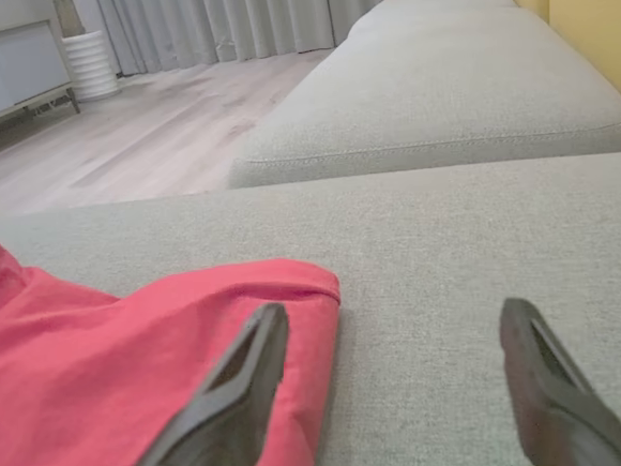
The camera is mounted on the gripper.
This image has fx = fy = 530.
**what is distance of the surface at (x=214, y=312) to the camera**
About 24.1 cm from the camera.

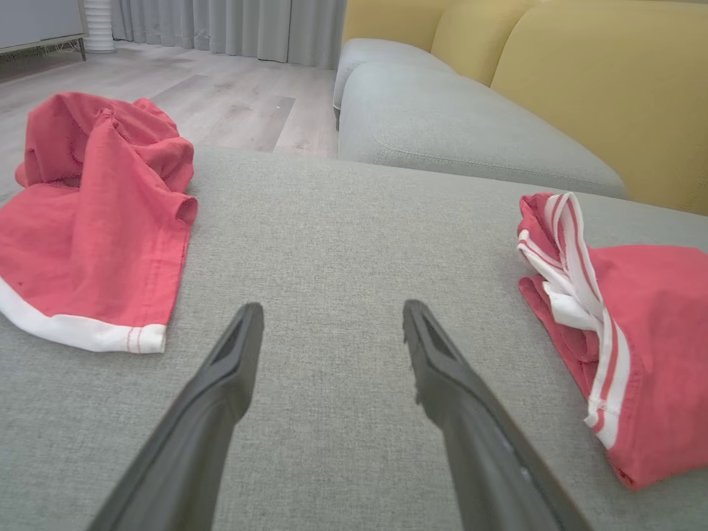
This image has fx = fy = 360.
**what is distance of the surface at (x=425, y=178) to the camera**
About 45.3 cm from the camera.

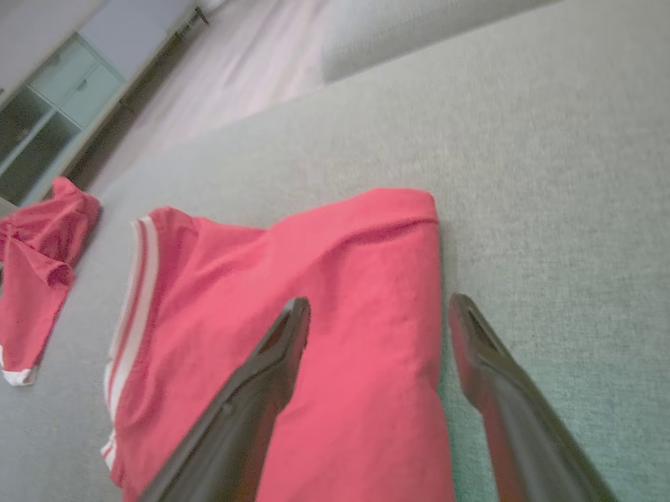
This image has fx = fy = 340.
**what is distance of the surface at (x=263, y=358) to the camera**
About 8.5 cm from the camera.

